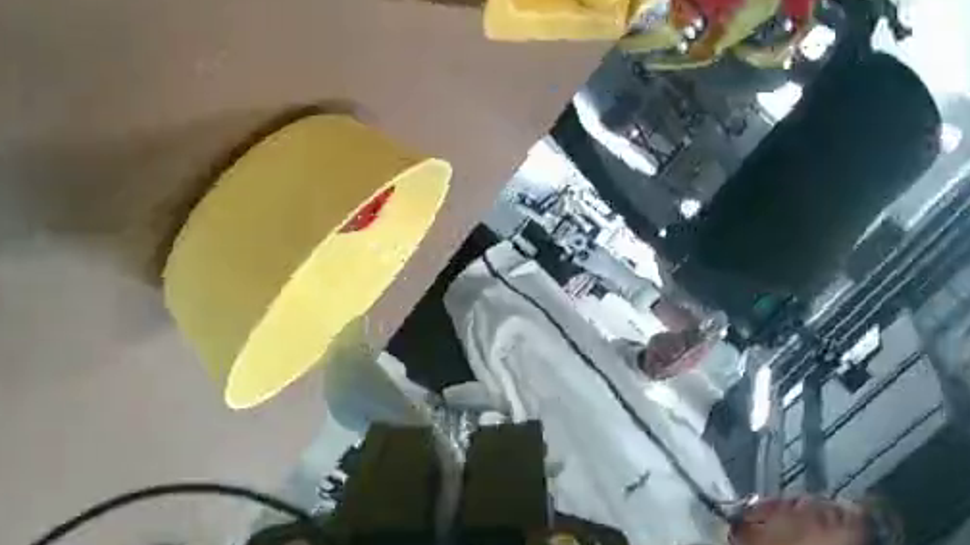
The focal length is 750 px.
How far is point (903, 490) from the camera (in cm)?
505.7
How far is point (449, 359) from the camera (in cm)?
125.4
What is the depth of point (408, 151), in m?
0.268
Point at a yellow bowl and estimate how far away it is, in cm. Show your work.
Location: (314, 220)
Endpoints: (193, 344), (395, 142)
Size in pixels = √((395 − 193)² + (344 − 142)²) = 286 px
Real size ≈ 9.5 cm
Depth = focal length × real size / size in pixels = 750 × 9.5 / 286 = 24.9 cm
